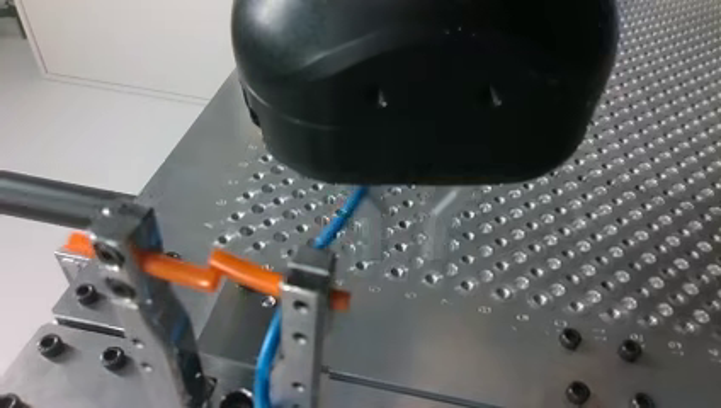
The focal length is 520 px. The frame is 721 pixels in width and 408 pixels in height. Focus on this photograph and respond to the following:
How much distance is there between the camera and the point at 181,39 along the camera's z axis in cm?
146.9

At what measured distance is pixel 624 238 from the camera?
33.0cm

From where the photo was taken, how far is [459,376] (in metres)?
0.249

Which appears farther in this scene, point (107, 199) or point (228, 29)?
point (228, 29)

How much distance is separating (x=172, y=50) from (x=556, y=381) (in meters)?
1.516

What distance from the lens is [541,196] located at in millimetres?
355

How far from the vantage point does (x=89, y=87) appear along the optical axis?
1627 millimetres

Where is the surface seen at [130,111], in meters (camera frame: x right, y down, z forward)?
(-0.710, -0.327, 1.560)

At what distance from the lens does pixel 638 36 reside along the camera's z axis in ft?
1.861

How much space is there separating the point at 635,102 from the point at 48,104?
1627 millimetres

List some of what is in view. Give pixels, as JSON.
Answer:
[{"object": "cable", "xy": [340, 218]}, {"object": "connector", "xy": [249, 272]}]

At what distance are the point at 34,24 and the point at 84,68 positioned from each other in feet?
0.559

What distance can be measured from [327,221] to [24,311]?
1.018m

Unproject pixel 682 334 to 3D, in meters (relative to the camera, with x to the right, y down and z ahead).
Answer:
(0.170, 0.061, 0.279)

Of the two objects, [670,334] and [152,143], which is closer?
[670,334]

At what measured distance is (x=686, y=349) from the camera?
272 millimetres

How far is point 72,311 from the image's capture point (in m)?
0.253

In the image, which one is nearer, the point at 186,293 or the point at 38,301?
the point at 186,293
